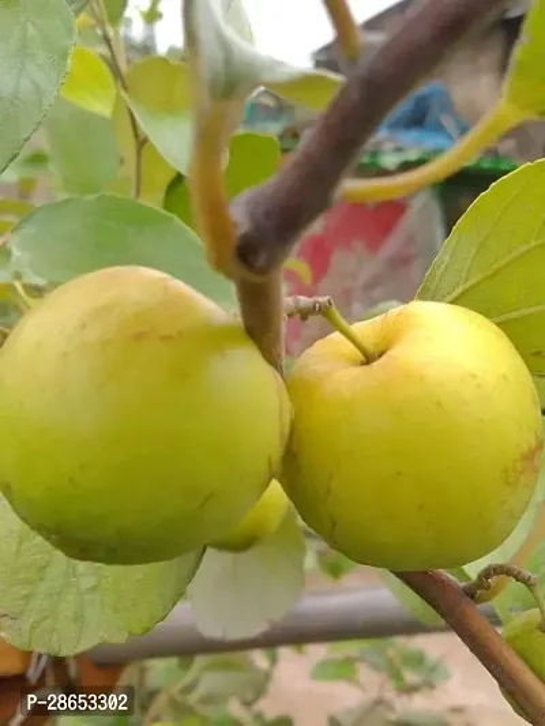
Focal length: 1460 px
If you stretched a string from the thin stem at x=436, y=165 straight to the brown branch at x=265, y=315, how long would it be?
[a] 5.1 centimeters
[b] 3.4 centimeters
a
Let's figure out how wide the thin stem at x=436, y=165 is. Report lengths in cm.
0.3 centimeters
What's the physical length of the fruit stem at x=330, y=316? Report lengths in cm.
1.7 centimeters
